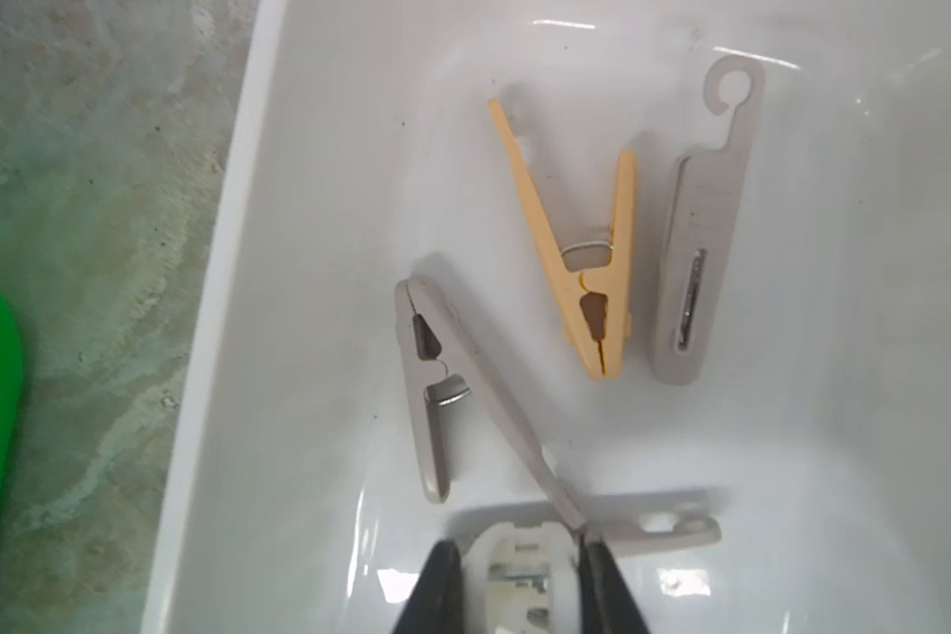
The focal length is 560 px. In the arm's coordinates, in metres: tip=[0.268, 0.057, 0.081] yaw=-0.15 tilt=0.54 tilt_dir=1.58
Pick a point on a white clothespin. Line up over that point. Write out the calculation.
White clothespin: pixel (564, 610)
Going straight down, the gripper lands at: (556, 468)
Error right in the picture ≈ 0.005 m
Error up in the picture ≈ 0.000 m
Picture right, in the arm's axes = (cos(yaw), sin(yaw)) = (cos(-0.15), sin(-0.15)) = (0.989, -0.149)
Picture up, in the arm's axes = (-sin(yaw), cos(yaw)) = (0.149, 0.989)
Move = error right × picture right + error up × picture up = 0.005 × (0.989, -0.149) + 0.000 × (0.149, 0.989) = (0.005, -0.001) m
Target = tip + move = (0.268, 0.057) + (0.005, -0.001) = (0.273, 0.056) m
Length of the move = √(0.005² + (-0.001)²) = 0.005 m
Lined up before the move (within 0.02 m)? 0.005 < 0.02, so yes
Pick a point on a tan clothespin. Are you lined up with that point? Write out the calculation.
Tan clothespin: pixel (616, 277)
Going straight down, the gripper lands at: (556, 468)
Error right in the picture ≈ 0.016 m
Error up in the picture ≈ 0.050 m
Picture right, in the arm's axes = (cos(yaw), sin(yaw)) = (cos(-0.15), sin(-0.15)) = (0.989, -0.149)
Picture up, in the arm's axes = (-sin(yaw), cos(yaw)) = (0.149, 0.989)
Move = error right × picture right + error up × picture up = 0.016 × (0.989, -0.149) + 0.050 × (0.149, 0.989) = (0.023, 0.047) m
Target = tip + move = (0.268, 0.057) + (0.023, 0.047) = (0.291, 0.104) m
Length of the move = √(0.023² + 0.047²) = 0.052 m
Lined up (within 0.02 m)? 0.052 ≥ 0.02, so no
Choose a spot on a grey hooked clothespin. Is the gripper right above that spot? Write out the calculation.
Grey hooked clothespin: pixel (702, 225)
Going straight down, the gripper lands at: (556, 468)
Error right in the picture ≈ 0.037 m
Error up in the picture ≈ 0.062 m
Picture right, in the arm's axes = (cos(yaw), sin(yaw)) = (cos(-0.15), sin(-0.15)) = (0.989, -0.149)
Picture up, in the arm's axes = (-sin(yaw), cos(yaw)) = (0.149, 0.989)
Move = error right × picture right + error up × picture up = 0.037 × (0.989, -0.149) + 0.062 × (0.149, 0.989) = (0.046, 0.056) m
Target = tip + move = (0.268, 0.057) + (0.046, 0.056) = (0.314, 0.113) m
Length of the move = √(0.046² + 0.056²) = 0.072 m
Lined up (within 0.02 m)? 0.072 ≥ 0.02, so no
